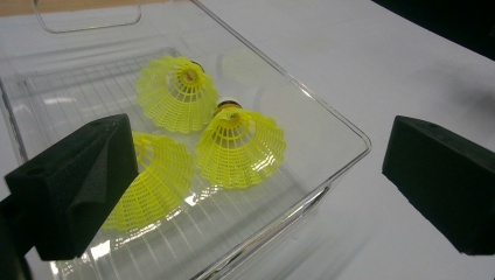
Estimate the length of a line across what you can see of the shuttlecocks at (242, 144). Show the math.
Actual size ≈ 6.4 cm
Edges: (224, 188), (256, 112)
Size in the image = √((256 - 224)² + (188 - 112)²) = 82 px
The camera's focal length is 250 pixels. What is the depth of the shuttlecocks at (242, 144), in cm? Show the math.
Depth = focal length · actual size / size in the image = 250 · 6.4 / 82 = 19.5 cm
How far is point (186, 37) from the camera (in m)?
0.34
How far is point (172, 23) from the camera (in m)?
0.35
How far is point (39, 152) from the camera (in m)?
0.19
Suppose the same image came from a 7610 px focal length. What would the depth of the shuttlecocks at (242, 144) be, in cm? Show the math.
Depth = focal length · actual size / size in the image = 7610 · 6.4 / 82 = 594.0 cm
